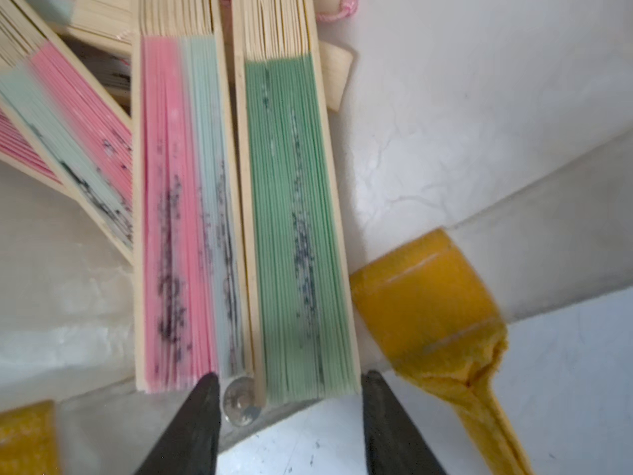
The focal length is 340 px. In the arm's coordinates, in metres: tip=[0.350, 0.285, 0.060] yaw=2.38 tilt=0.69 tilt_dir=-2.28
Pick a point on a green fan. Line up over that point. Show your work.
Green fan: at (299, 232)
Going straight down, the gripper lands at: (295, 384)
Offset right in the picture ≈ 0.001 m
Offset up in the picture ≈ 0.042 m
Picture right, in the arm's axes = (cos(yaw), sin(yaw)) = (cos(2.38), sin(2.38)) = (-0.724, 0.690)
Picture up, in the arm's axes = (-sin(yaw), cos(yaw)) = (-0.690, -0.724)
Move = offset right · picture right + offset up · picture up = 0.001 · (-0.724, 0.690) + 0.042 · (-0.690, -0.724) = (-0.030, -0.030) m
Target = tip + move = (0.350, 0.285) + (-0.030, -0.030) = (0.320, 0.255) m
Length of the move = √((-0.030)² + (-0.030)²) = 0.042 m
Lined up before the move (within 0.02 m)? 0.042 ≥ 0.02, so no
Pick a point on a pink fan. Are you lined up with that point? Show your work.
Pink fan: at (182, 210)
Going straight down, the gripper lands at: (295, 384)
Offset right in the picture ≈ -0.035 m
Offset up in the picture ≈ 0.048 m
Picture right, in the arm's axes = (cos(yaw), sin(yaw)) = (cos(2.38), sin(2.38)) = (-0.724, 0.690)
Picture up, in the arm's axes = (-sin(yaw), cos(yaw)) = (-0.690, -0.724)
Move = offset right · picture right + offset up · picture up = -0.035 · (-0.724, 0.690) + 0.048 · (-0.690, -0.724) = (-0.008, -0.059) m
Target = tip + move = (0.350, 0.285) + (-0.008, -0.059) = (0.342, 0.226) m
Length of the move = √((-0.008)² + (-0.059)²) = 0.060 m
Lined up (within 0.02 m)? 0.060 ≥ 0.02, so no
